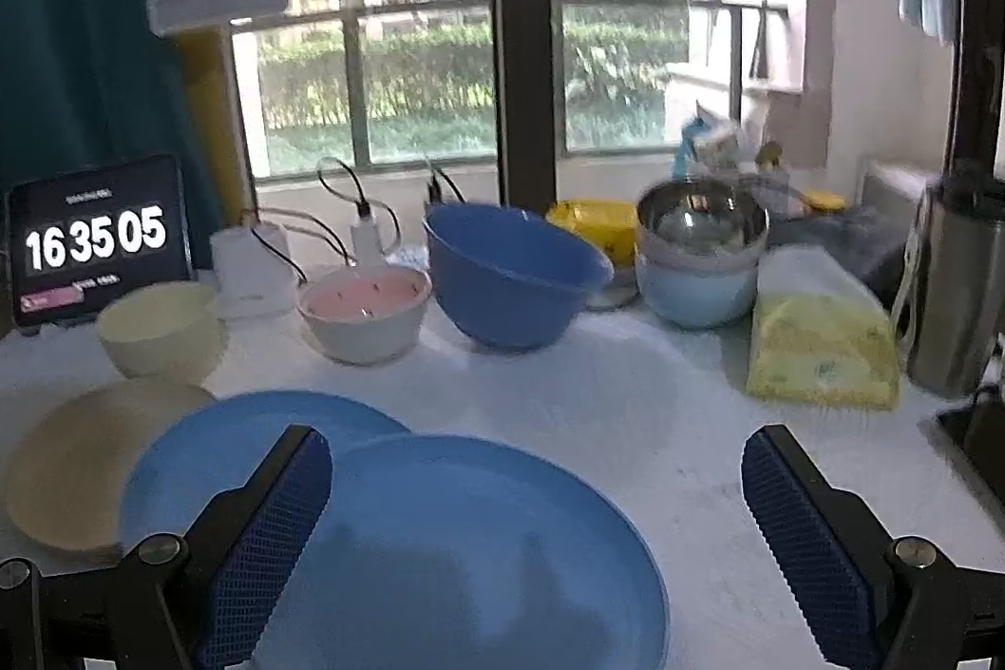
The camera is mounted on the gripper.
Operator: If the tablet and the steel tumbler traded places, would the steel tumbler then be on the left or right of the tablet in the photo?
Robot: left
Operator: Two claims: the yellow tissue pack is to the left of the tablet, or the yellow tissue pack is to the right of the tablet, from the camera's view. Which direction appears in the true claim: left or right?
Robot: right
